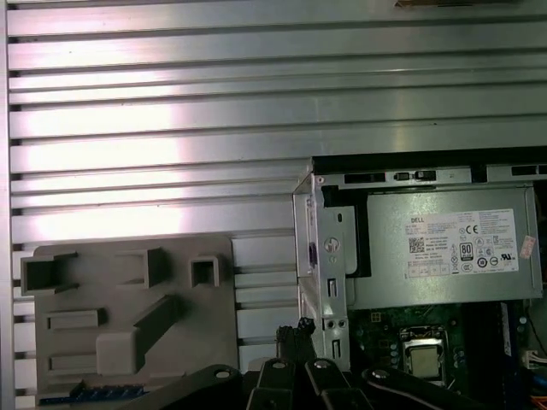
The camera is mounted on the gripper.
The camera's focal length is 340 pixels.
What's the camera's distance to the grey holder block at (129, 308)? Measure in m.
Approx. 0.367 meters
How far back from the lens is the spot at (376, 306)? Measure in m.
Approx. 0.224 meters
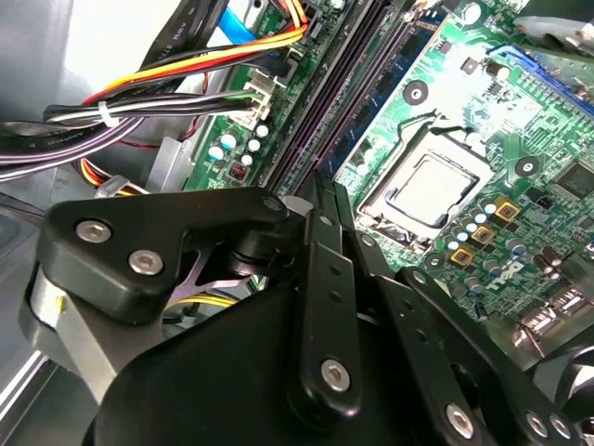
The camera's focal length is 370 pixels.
What's the camera's distance to the spot at (282, 79)? Measure in m.
Approx. 0.166 meters
How far back from the lens is the thin strip at (367, 93)? Measure in m.
Approx. 0.177 meters
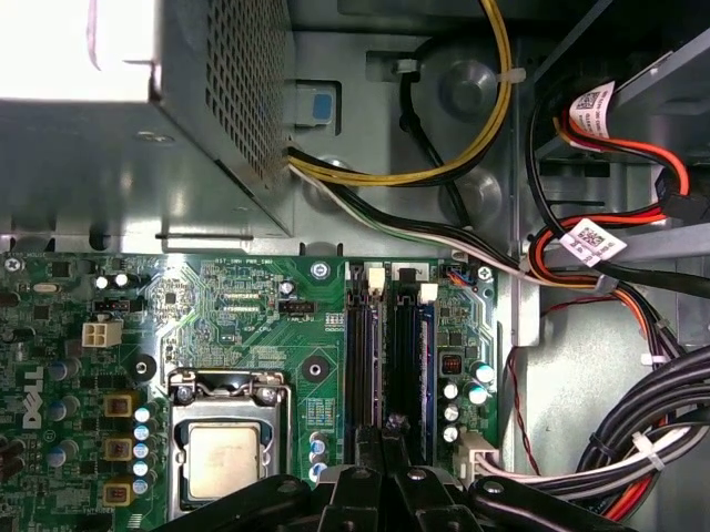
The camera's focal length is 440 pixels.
What's the camera's distance to the CPU socket at (222, 460)? Measure in m.
Approx. 0.184 meters
How far back from the lens is the white logo at (33, 394)? Measure in m.
Approx. 0.188 meters
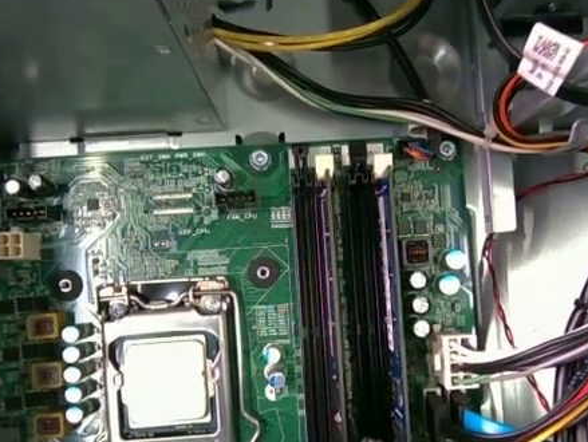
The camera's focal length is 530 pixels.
What's the camera's distance to the green motherboard at (161, 206)? Measure in m.
Approx. 0.208 meters
How far back from the lens is the processor socket at (166, 381)? Measure in m.
Approx. 0.194 meters
